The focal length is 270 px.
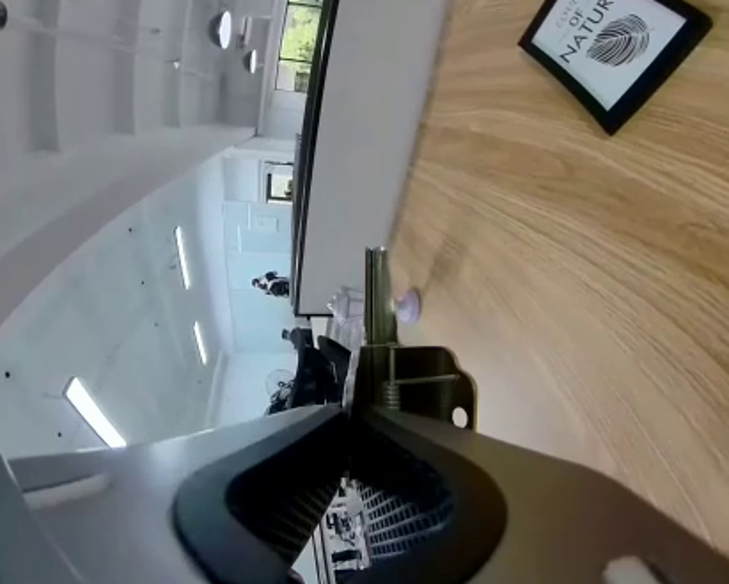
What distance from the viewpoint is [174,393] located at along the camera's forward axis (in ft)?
16.25

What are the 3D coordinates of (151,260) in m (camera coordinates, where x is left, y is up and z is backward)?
(4.039, 0.569, -4.233)

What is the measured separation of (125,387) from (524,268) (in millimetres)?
5254

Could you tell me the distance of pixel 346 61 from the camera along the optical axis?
465 millimetres

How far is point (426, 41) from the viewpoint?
458 mm

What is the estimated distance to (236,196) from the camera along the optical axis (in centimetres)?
505.3

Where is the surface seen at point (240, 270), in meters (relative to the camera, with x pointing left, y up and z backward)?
(2.742, 0.456, -5.560)

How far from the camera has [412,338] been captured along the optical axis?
601mm

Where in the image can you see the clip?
[378,327]

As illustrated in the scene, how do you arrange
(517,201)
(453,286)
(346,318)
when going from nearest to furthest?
(517,201), (453,286), (346,318)

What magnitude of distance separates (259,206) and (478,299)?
5.54m

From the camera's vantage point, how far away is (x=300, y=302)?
834mm

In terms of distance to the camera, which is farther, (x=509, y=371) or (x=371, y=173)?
(x=371, y=173)

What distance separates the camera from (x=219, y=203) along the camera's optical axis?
15.583 ft

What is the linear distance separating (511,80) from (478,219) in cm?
21.6

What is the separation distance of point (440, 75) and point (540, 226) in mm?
429

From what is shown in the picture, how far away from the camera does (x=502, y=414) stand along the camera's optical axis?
33.4cm

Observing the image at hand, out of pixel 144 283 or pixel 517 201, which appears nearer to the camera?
pixel 517 201
